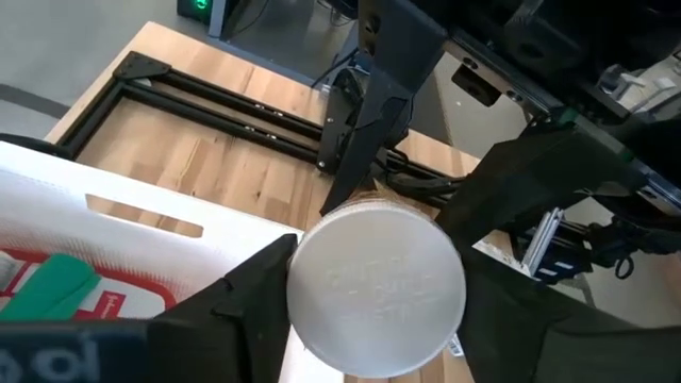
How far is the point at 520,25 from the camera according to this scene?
0.344 feet

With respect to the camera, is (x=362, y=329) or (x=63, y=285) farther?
(x=63, y=285)

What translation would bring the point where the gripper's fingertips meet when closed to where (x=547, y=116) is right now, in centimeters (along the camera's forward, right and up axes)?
(1.1, 6.2, 4.6)

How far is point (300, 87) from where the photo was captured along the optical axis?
2.194 feet

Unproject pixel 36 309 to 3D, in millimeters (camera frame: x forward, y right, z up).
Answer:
(255, -229, -86)

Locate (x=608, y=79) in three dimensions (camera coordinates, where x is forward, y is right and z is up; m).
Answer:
(0.110, 0.086, 0.037)

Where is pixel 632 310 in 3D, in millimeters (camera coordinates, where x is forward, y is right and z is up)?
(2088, 1775, -708)

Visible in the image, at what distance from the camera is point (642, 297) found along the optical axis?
86.58 inches

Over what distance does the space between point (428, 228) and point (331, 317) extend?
0.110ft

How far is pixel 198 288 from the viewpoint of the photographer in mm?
317

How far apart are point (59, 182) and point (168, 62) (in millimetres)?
417

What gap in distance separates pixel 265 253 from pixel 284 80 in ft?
2.046

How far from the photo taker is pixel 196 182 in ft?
1.559

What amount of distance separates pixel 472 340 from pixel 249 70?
646mm

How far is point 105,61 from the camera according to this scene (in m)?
1.544

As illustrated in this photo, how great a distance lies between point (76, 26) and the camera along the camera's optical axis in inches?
62.02

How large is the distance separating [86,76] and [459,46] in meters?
1.816

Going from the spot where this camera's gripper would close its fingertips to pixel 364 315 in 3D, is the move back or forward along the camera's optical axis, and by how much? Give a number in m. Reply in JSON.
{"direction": "back", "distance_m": 0.022}

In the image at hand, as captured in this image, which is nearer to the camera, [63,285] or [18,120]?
[63,285]

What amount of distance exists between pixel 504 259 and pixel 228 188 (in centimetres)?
49.5

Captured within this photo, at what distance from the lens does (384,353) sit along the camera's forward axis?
0.088 meters

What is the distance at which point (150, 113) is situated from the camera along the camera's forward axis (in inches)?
19.86

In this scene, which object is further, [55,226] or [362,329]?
[55,226]

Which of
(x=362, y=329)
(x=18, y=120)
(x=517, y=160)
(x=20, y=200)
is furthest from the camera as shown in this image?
(x=18, y=120)

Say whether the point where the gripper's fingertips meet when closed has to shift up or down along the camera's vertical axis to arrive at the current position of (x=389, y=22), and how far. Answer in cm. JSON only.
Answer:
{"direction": "up", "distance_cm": 7.3}

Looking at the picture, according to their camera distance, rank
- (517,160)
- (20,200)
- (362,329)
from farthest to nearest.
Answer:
(20,200), (517,160), (362,329)

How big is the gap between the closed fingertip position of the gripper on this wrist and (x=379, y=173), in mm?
514
